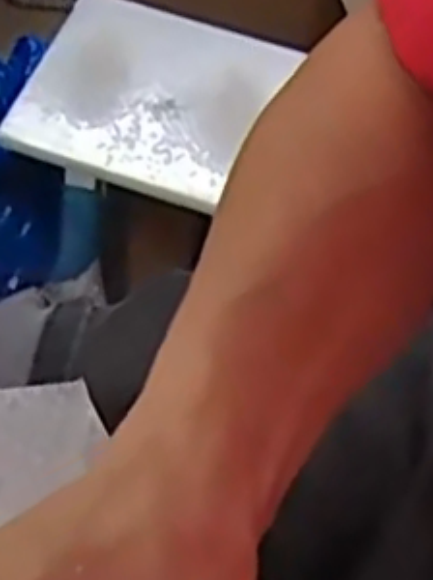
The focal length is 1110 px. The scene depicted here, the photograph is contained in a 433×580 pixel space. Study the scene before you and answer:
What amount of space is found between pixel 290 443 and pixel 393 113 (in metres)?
0.126

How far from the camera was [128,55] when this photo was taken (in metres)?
0.981

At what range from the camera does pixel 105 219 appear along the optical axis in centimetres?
115.9

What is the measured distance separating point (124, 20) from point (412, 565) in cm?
66.1

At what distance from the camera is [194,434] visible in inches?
10.46

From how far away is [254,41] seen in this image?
1.016m

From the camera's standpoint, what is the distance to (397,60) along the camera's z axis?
372 millimetres

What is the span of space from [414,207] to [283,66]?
65.5cm

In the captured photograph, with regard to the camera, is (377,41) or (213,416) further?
(377,41)

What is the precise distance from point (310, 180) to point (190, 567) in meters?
0.146

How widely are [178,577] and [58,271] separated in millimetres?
919

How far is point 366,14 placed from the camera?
395mm

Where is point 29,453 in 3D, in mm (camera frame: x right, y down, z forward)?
(-62, 53, 373)

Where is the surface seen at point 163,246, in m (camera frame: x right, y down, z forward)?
(-0.048, -0.040, 1.007)

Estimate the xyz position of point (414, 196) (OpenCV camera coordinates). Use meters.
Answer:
(0.066, -0.031, 0.368)

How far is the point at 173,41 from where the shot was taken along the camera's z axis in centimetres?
99.8

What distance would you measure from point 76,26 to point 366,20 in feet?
2.120

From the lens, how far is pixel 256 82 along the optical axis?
3.270 feet

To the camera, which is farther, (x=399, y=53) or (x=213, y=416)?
(x=399, y=53)

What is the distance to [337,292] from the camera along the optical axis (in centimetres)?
32.8
